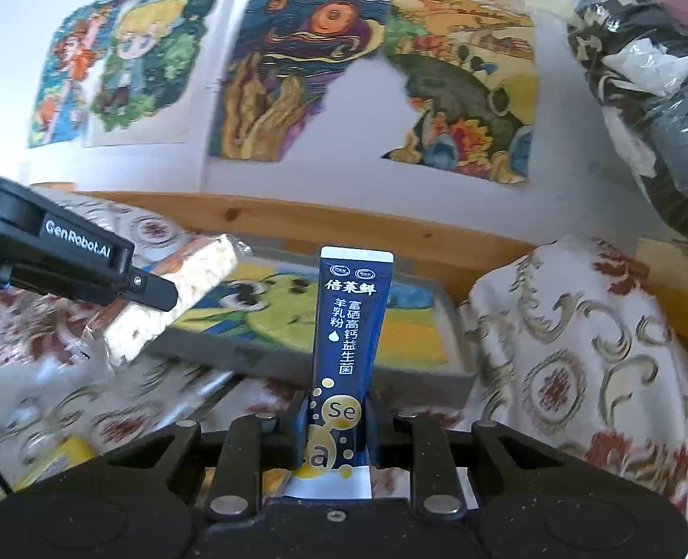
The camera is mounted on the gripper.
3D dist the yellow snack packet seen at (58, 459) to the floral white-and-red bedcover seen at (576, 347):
41.5 cm
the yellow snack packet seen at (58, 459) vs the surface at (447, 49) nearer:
The yellow snack packet seen at (58, 459)
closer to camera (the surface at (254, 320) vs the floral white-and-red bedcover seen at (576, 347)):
The floral white-and-red bedcover seen at (576, 347)
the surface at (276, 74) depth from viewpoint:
53.6 cm
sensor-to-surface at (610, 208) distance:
51.7 cm
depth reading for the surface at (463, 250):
49.3 cm
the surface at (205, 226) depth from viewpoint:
52.2 cm
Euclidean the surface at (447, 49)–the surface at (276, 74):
28.6 cm
